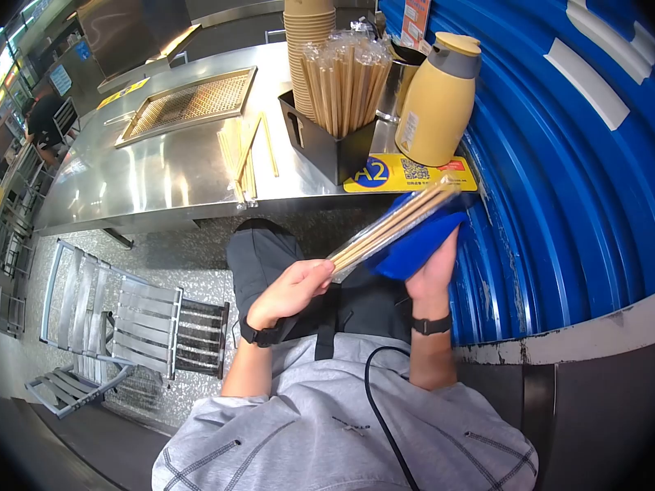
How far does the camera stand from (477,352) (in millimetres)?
487

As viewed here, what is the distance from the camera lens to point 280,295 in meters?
0.334

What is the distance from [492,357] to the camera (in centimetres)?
42.2

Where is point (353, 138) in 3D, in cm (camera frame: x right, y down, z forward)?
(4.4, -18.1, 39.9)

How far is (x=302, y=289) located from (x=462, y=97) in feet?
1.438

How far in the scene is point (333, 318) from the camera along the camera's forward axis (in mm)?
502

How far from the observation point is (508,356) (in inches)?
14.40

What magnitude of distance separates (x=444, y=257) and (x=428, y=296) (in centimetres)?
6.5

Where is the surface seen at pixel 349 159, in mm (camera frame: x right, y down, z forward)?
(41, -160, 446)

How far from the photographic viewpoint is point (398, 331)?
506 mm

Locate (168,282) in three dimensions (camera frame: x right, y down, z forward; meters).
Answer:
(-0.839, 0.206, 1.127)

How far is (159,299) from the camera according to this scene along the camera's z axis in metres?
0.675

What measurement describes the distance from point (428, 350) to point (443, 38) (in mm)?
508

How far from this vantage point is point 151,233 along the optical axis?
1.263 meters

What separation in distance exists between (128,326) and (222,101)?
82.4cm

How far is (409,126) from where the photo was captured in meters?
0.441

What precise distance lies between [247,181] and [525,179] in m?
0.539
